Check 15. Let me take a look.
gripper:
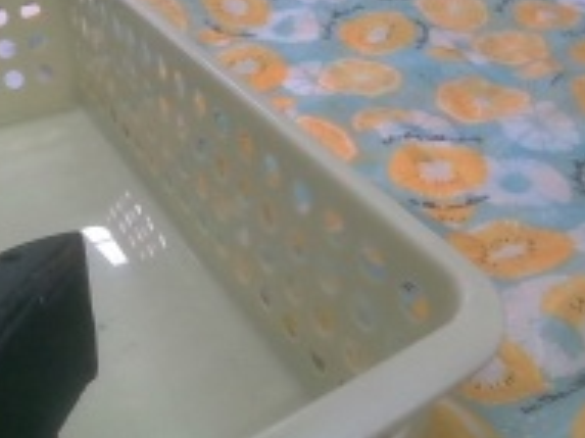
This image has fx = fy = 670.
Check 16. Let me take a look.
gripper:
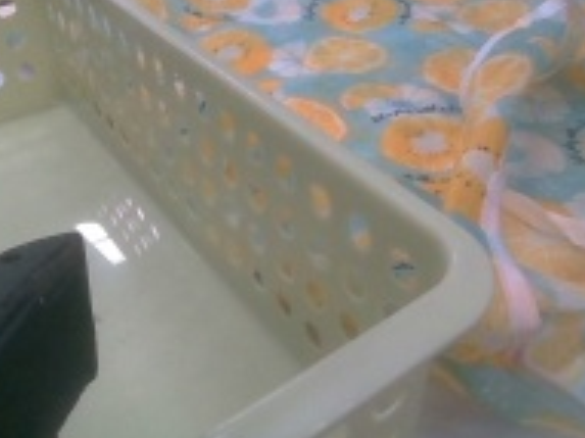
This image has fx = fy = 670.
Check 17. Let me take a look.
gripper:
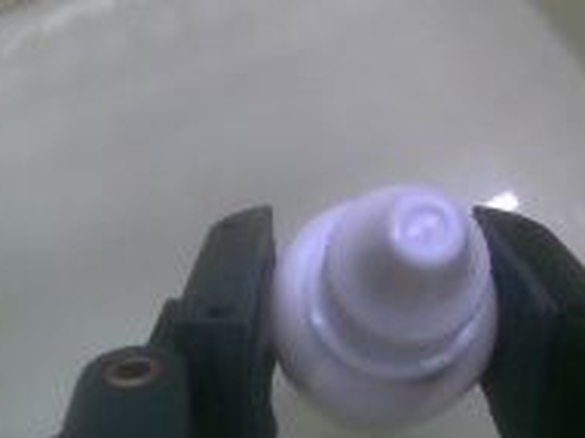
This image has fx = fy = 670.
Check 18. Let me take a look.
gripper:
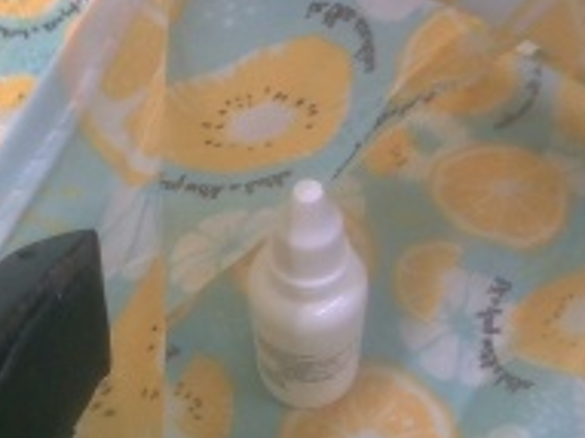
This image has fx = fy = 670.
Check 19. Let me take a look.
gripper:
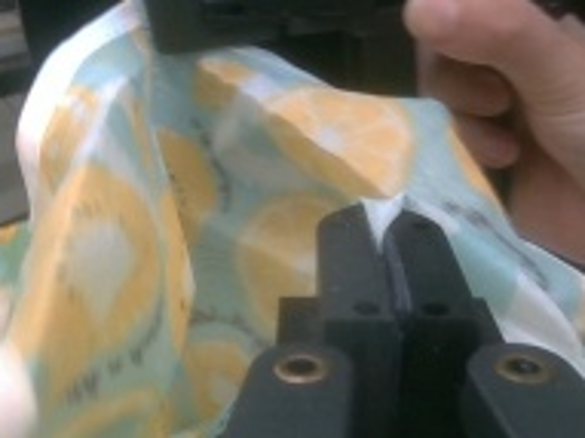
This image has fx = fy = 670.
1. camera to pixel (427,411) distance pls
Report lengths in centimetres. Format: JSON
{"result_cm": 8.1}
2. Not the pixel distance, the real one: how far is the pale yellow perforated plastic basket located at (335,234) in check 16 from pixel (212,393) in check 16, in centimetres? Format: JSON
{"result_cm": 7.1}
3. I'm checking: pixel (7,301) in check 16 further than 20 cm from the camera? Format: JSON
{"result": false}
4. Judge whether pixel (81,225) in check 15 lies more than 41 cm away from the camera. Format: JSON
{"result": false}
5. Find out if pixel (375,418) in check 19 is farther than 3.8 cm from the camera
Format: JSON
{"result": true}
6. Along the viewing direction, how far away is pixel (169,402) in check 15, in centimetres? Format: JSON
{"result_cm": 20.4}
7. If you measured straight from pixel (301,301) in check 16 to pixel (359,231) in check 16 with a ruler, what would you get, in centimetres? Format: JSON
{"result_cm": 4.5}
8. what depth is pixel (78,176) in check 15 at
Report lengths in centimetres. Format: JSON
{"result_cm": 29.7}
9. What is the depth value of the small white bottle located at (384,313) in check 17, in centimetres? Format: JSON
{"result_cm": 7.2}
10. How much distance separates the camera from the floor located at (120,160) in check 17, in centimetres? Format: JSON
{"result_cm": 17.0}
